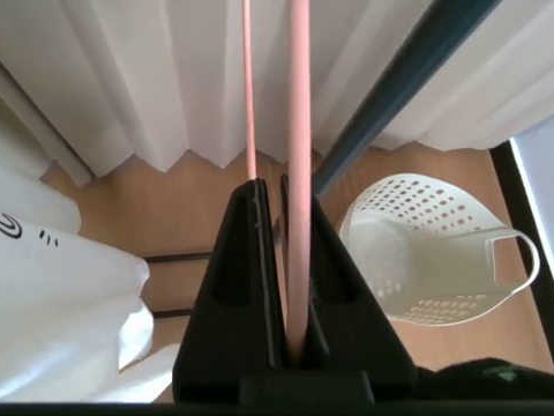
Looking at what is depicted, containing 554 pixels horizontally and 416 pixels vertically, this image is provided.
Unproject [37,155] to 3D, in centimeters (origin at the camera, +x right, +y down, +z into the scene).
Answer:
(-69.8, -15.3, 103.4)

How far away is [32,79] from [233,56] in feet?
1.25

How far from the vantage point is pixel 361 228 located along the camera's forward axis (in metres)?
1.26

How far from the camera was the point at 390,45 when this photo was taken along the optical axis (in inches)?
31.84

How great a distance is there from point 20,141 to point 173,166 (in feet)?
1.48

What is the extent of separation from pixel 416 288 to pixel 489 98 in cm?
58.3

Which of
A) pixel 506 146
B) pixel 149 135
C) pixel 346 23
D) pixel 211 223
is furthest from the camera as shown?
pixel 506 146

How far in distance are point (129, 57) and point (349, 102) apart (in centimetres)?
56.7

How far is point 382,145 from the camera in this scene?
4.405 feet

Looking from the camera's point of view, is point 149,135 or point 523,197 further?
point 523,197

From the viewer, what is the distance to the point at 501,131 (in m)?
1.29

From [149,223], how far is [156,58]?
571 millimetres

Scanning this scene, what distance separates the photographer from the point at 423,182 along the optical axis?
41.26 inches

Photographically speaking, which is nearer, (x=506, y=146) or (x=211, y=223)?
(x=211, y=223)

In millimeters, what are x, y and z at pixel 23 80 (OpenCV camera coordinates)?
(-464, -234, 646)

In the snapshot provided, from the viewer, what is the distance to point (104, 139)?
1.00 meters

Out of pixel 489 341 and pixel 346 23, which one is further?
pixel 489 341

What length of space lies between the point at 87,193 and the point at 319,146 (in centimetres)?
76.4

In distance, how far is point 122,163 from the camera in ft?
3.94

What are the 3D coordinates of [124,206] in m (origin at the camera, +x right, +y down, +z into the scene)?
(-0.491, -0.006, 1.168)

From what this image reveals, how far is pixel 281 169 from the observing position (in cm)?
129.2

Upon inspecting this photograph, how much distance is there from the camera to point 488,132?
50.85 inches

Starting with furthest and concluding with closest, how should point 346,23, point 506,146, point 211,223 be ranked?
point 506,146
point 211,223
point 346,23
